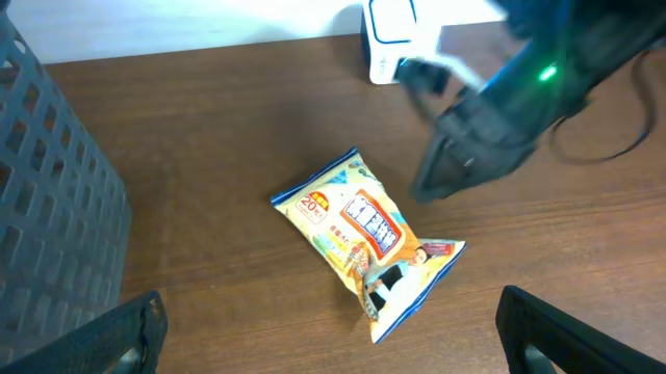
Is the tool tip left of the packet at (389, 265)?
Yes

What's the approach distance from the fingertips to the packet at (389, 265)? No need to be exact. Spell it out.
Twenty-two centimetres

